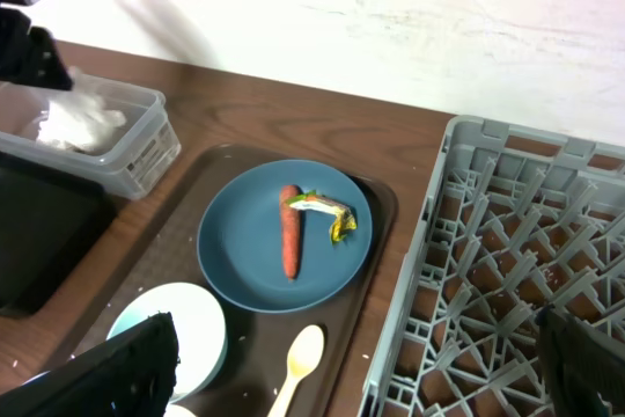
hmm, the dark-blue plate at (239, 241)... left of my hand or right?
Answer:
left
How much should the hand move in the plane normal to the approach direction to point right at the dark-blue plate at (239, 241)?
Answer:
left by 14.1 cm; down by 16.4 cm
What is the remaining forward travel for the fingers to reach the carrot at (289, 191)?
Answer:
about 38.0 cm
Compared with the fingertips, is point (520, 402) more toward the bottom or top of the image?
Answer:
bottom
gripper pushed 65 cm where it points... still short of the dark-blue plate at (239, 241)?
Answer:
no
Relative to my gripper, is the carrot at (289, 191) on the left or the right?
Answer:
left
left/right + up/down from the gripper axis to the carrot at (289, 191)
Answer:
left by 8.0 cm; down by 11.4 cm
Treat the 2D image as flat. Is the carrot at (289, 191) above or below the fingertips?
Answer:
above
